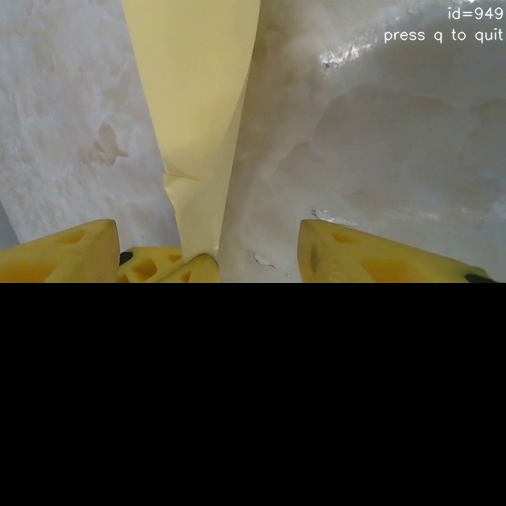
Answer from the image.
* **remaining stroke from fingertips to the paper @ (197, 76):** 7.7 centimetres
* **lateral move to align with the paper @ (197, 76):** left: 0.4 centimetres
